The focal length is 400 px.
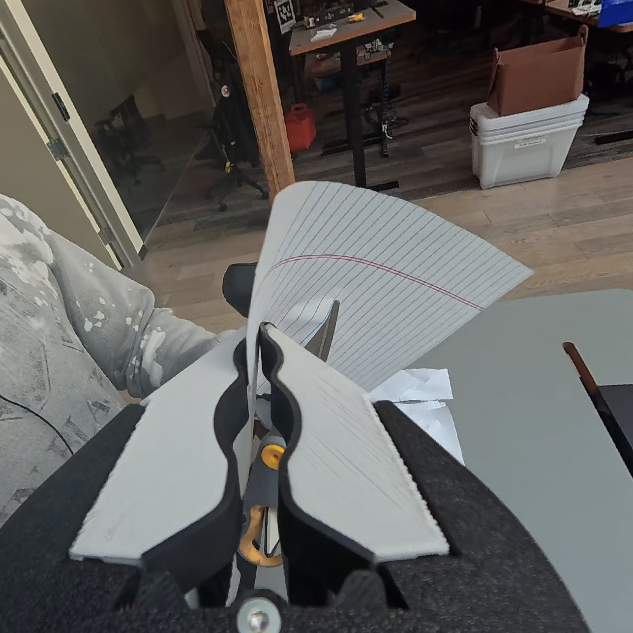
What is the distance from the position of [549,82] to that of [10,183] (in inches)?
134.83

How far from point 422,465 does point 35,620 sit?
2.75 inches

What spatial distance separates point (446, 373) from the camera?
0.858 m

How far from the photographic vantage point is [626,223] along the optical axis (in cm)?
246.4

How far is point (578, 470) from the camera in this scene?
26.50 inches

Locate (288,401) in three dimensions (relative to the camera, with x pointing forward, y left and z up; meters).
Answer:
(0.098, 0.008, -0.022)

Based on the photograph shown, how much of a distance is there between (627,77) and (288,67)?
10.148 ft

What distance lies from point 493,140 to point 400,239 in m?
3.010

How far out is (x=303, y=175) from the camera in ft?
12.896

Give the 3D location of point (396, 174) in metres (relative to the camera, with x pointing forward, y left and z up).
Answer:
(3.528, -0.608, 1.119)

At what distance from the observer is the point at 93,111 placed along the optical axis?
296.1 cm

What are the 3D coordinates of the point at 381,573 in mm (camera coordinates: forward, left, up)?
(59, -10, -40)

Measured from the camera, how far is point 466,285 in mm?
179

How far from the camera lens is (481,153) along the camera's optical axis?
114.33 inches

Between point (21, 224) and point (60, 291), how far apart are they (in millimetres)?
69

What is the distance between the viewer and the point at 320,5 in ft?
16.240

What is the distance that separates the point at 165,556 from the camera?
5.7 centimetres

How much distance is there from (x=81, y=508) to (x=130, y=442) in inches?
0.67
